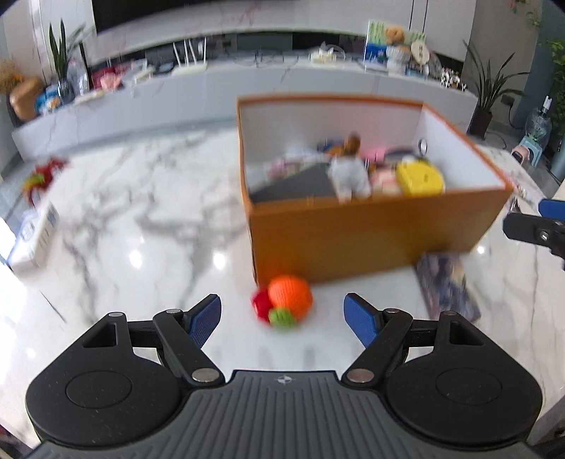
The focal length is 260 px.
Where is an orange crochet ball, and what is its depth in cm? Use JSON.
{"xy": [289, 292], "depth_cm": 21.9}
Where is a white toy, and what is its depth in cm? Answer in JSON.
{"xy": [348, 174], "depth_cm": 27.1}
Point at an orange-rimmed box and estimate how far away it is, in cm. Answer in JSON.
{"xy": [318, 239], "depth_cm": 20.2}
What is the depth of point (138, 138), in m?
1.272
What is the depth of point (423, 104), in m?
0.333
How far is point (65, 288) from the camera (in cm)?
24.9
